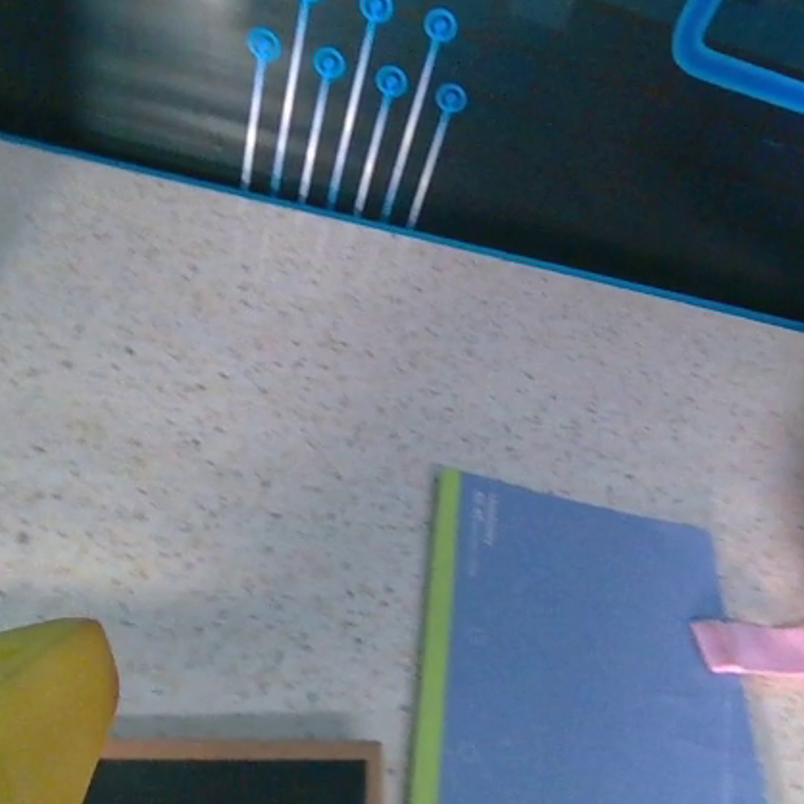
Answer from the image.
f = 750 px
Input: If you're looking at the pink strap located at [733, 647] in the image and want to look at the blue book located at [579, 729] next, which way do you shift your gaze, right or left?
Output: left
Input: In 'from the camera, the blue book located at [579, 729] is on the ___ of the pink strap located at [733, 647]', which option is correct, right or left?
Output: left
